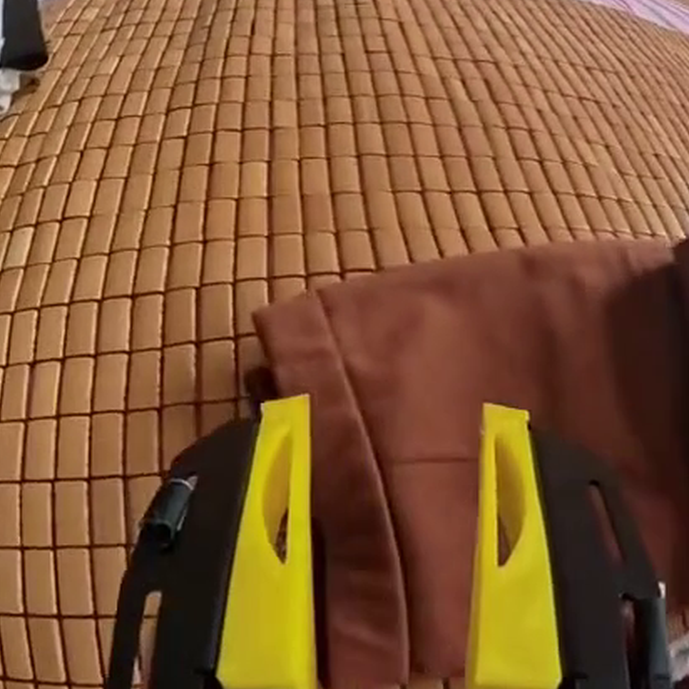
The spot at pixel <44, 460> is how far from the camera? Answer in a sentence.
The spot at pixel <44, 460> sits about 28.8 centimeters away.
The spot at pixel <92, 301> is how far from the camera? Answer in a sentence.
The spot at pixel <92, 301> sits about 34.2 centimeters away.
The spot at pixel <390, 179> is how far from the camera? Answer in a sentence.
The spot at pixel <390, 179> sits about 41.7 centimeters away.
The spot at pixel <42, 480> is how far from the camera? Answer in a sentence.
The spot at pixel <42, 480> sits about 28.3 centimeters away.
The spot at pixel <420, 214> is how far from the camera? Answer in a sentence.
The spot at pixel <420, 214> sits about 39.8 centimeters away.
The spot at pixel <336, 101> is how far from the camera? Answer in a sentence.
The spot at pixel <336, 101> sits about 46.0 centimeters away.
